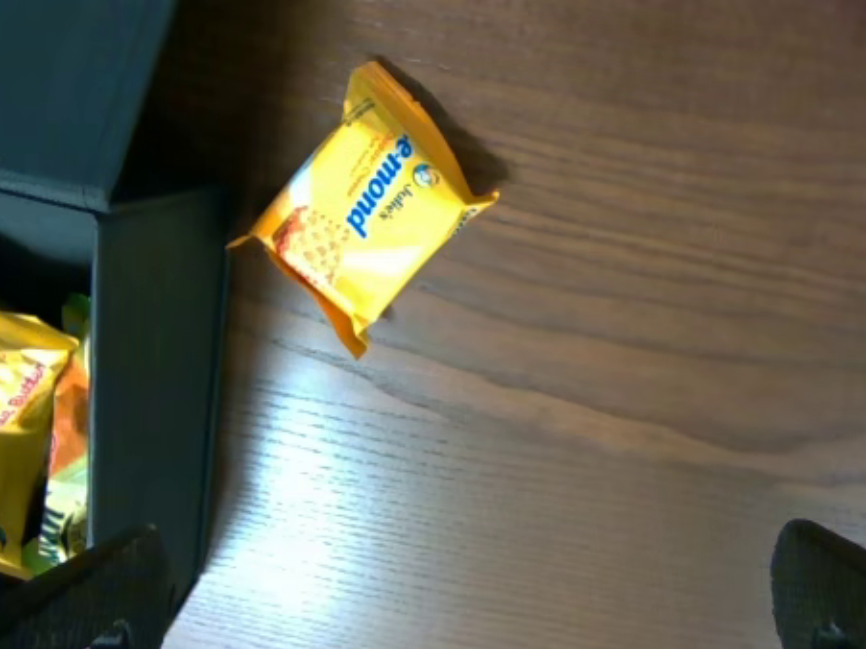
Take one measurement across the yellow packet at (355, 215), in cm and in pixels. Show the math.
True span ≈ 6.8 cm
Edges: (300, 280), (433, 126)
Apparent span = √((433 − 300)² + (280 − 126)²) = 203 px
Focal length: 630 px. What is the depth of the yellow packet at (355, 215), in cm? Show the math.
Distance = focal length × true span ÷ apparent span = 630 × 6.8 ÷ 203 = 21.1 cm
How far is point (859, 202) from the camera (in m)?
0.217
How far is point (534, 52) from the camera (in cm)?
20.6
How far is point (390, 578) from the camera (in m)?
0.274
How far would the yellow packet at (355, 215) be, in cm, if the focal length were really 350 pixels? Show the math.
Distance = focal length × true span ÷ apparent span = 350 × 6.8 ÷ 203 = 11.7 cm
